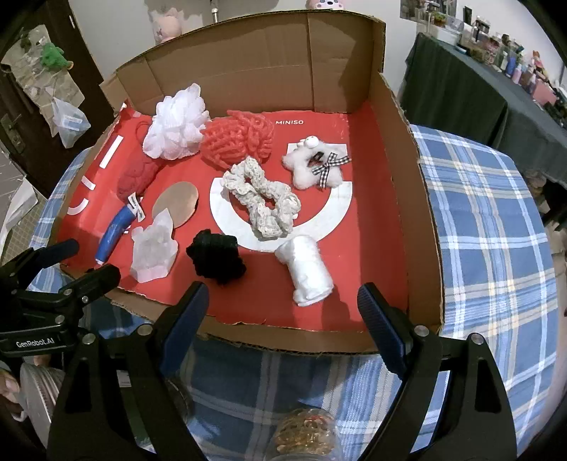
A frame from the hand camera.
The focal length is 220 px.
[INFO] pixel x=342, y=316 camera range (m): 0.139
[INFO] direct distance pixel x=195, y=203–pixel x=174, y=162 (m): 0.096
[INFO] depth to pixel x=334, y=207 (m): 0.184
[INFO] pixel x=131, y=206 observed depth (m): 0.203
